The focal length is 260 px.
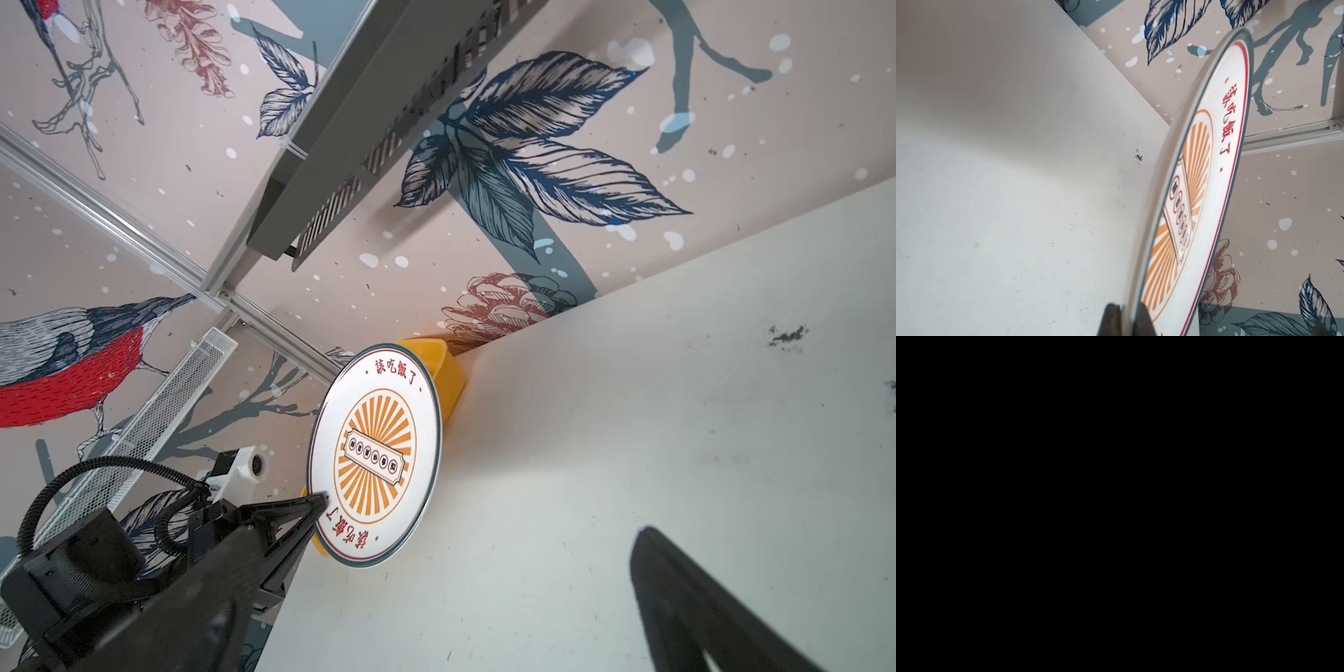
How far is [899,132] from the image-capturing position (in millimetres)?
200

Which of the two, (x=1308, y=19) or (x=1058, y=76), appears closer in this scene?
(x=1058, y=76)

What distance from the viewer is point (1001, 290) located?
0.826ft

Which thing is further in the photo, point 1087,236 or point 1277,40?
point 1277,40

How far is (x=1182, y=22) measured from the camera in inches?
17.32

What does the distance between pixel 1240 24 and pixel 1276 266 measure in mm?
563

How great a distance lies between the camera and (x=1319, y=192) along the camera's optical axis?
0.677 meters

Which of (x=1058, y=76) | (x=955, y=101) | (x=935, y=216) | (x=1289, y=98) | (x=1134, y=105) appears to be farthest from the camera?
(x=1289, y=98)

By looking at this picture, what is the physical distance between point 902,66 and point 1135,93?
0.411 meters

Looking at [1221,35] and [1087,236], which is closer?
[1087,236]

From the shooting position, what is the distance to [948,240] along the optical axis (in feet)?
0.720

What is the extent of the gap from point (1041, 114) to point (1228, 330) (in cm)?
72.1

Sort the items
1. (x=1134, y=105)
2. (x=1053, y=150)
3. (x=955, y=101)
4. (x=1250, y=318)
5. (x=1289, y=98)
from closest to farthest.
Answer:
(x=955, y=101) < (x=1053, y=150) < (x=1134, y=105) < (x=1289, y=98) < (x=1250, y=318)

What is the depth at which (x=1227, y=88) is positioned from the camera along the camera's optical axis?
0.503ft

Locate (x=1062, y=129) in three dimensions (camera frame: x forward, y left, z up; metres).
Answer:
(0.352, 0.076, 0.048)

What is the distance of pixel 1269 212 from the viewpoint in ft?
2.389

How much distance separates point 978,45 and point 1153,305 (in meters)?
0.270

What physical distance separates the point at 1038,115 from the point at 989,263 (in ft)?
0.528

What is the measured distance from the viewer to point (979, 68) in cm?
26.2

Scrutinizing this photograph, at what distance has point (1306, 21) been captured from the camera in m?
0.429

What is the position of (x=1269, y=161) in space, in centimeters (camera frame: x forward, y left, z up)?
(76.5, -43.4, 2.0)

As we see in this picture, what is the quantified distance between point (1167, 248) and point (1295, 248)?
69.0 centimetres

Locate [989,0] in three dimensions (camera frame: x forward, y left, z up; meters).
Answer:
(0.282, 0.138, 0.167)
